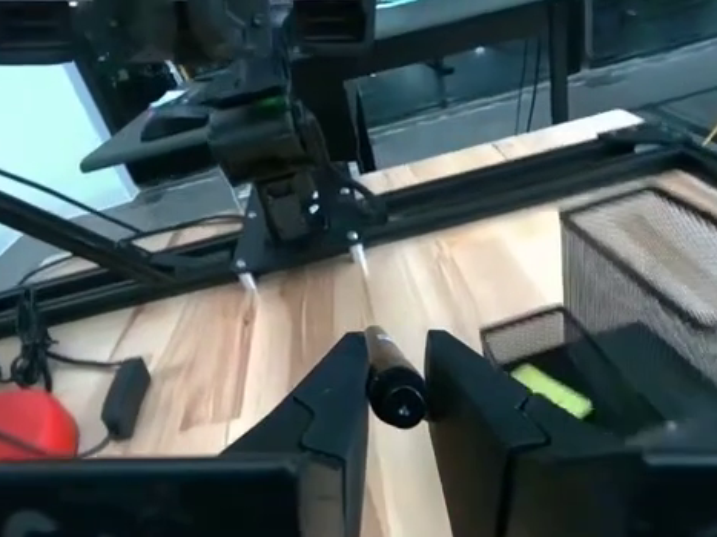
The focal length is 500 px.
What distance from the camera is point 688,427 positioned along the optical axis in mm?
200

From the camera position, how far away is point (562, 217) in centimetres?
25.9

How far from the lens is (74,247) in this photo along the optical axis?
0.451 m

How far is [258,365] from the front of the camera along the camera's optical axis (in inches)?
14.54

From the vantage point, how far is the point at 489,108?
3554mm

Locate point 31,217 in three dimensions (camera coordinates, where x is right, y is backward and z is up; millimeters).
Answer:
(-291, -436, 46)

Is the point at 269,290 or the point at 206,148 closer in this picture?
the point at 269,290

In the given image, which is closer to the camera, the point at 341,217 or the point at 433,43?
the point at 341,217

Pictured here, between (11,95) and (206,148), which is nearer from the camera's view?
(206,148)

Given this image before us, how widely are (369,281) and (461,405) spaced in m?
0.354

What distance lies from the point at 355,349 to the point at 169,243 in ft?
1.824

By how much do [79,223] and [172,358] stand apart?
18.6 centimetres

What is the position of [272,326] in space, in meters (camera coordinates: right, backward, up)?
(-0.071, -0.409, -0.047)

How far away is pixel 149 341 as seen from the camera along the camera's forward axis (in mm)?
430

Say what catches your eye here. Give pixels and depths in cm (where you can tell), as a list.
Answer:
- mesh wall [664, 267]
- pen [395, 396]: 8.4 cm

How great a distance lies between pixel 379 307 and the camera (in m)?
0.398

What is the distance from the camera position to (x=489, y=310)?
364mm
